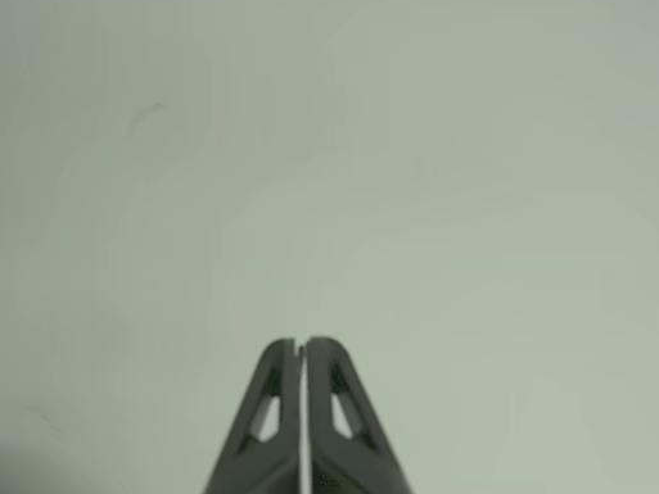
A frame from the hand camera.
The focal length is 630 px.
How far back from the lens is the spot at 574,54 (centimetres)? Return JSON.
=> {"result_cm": 55.7}
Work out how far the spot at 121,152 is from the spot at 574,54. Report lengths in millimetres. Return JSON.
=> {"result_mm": 403}
